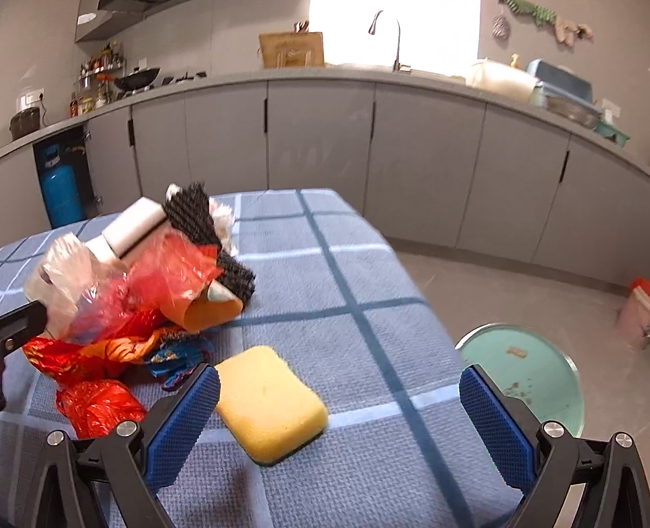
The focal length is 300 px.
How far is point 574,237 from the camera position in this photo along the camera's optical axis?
100.7 cm

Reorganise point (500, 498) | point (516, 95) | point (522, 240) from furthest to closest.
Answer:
point (522, 240), point (516, 95), point (500, 498)

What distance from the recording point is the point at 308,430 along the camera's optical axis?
14.3cm

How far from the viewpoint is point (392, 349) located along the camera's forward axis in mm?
218

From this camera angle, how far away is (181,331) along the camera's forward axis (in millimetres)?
182

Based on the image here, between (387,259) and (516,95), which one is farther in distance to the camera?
(516,95)

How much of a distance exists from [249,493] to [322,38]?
1.68 metres

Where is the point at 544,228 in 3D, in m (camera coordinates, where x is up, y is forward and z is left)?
(0.177, 1.039, -0.960)

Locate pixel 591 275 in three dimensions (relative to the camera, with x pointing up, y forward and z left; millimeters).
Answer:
(-26, 1062, -1365)

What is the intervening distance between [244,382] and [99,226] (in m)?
0.45

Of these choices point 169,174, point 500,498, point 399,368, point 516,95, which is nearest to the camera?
point 500,498

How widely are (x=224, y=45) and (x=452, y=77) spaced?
134.3 cm

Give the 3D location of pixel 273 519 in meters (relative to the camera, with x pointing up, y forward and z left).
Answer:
(-0.133, 0.110, 0.029)

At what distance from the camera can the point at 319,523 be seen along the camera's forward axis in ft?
0.36

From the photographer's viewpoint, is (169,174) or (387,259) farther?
(169,174)

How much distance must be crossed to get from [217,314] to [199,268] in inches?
1.92

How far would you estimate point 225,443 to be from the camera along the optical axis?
0.487 ft

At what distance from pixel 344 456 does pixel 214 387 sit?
3.70 inches

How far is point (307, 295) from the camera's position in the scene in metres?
0.28

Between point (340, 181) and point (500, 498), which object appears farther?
point (340, 181)

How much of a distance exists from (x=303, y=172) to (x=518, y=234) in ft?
3.17

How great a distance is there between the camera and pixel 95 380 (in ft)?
0.46

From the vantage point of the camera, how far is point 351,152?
1100 millimetres
